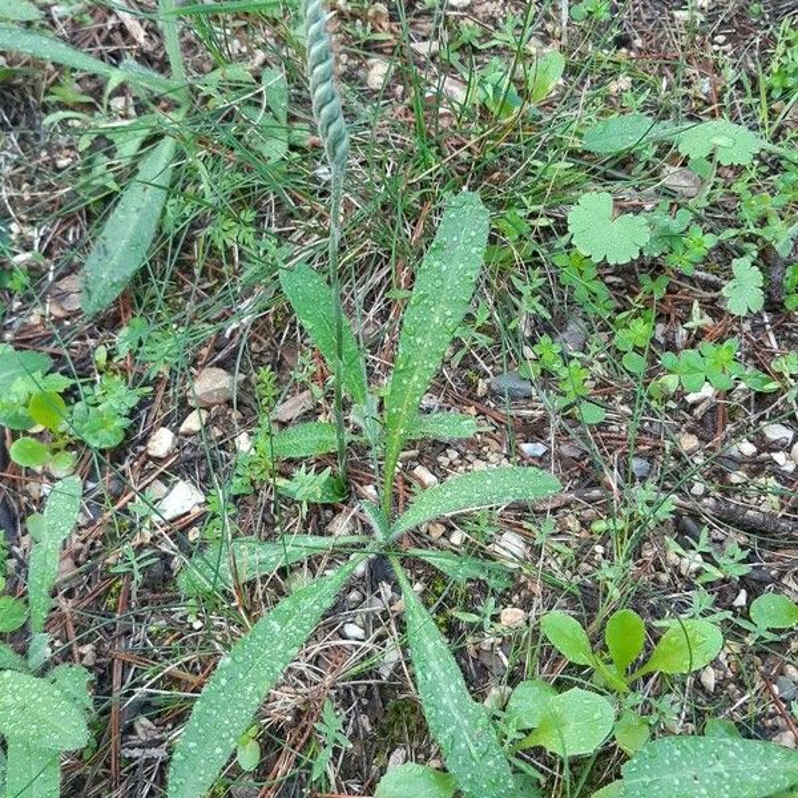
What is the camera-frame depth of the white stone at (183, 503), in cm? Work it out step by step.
Opposite edges: (161, 519), (199, 489)
Physical size across the view ≈ 2.1 cm
Size in the image = sqrt((199 - 161)^2 + (519 - 489)^2) = 48 px
Focal length ≈ 900 px
Depth = focal length * physical size / size in the image = 900 * 2.1 / 48 = 39.4 cm
